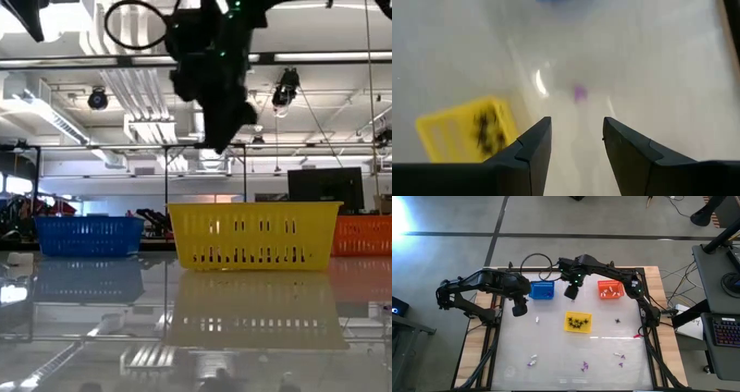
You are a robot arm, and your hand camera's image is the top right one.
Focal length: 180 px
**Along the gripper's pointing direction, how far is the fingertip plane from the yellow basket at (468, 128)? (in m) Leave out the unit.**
0.143

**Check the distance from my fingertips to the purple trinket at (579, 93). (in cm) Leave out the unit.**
15.1

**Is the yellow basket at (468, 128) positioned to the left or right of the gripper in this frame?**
left

